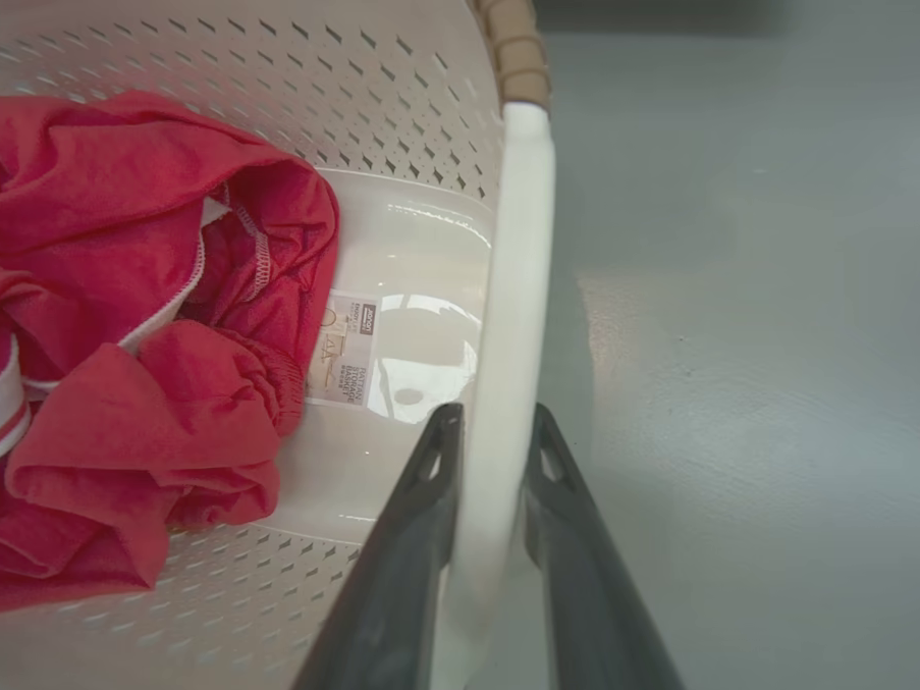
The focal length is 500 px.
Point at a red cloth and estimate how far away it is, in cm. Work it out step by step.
Position in the image: (57, 256)
Edge pixels: (64, 599), (134, 93)
Apparent span = √((134 - 64)² + (599 - 93)²) = 511 px
True span ≈ 20.3 cm
Distance from the camera = focal length × true span / apparent span = 500 × 20.3 / 511 = 19.9 cm
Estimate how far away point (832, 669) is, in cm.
21.5
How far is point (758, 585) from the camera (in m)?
0.220
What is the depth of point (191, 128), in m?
0.200
